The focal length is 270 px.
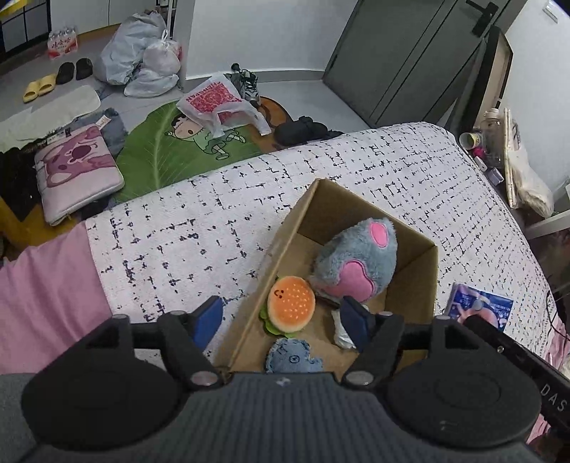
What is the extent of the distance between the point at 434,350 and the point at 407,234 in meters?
0.213

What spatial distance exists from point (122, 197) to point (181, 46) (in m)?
0.766

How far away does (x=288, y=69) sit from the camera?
4.213 feet

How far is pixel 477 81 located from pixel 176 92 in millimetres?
1241

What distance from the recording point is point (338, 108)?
1.369 meters

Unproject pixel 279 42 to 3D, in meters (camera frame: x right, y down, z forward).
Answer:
(-0.015, -1.006, 1.095)

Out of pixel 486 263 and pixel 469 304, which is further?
pixel 486 263

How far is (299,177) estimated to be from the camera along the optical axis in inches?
14.28

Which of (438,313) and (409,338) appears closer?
(409,338)

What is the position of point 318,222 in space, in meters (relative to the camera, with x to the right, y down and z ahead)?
(0.041, -0.017, 0.298)

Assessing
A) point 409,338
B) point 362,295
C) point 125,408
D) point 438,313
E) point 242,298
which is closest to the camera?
point 125,408

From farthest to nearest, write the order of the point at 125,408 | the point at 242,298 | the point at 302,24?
1. the point at 302,24
2. the point at 242,298
3. the point at 125,408

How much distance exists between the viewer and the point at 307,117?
1063 millimetres

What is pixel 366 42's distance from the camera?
1.129 meters

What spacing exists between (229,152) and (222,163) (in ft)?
0.203

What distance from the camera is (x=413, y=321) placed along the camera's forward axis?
230 millimetres

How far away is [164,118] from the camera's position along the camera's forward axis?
0.949 meters

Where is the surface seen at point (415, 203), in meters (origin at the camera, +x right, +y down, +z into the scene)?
(0.235, -0.060, 0.424)

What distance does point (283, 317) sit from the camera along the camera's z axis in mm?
238

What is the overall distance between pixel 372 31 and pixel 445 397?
1.610 meters

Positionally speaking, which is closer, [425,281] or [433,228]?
[425,281]

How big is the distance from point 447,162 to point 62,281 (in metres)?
0.752

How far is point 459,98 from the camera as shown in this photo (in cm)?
62.6
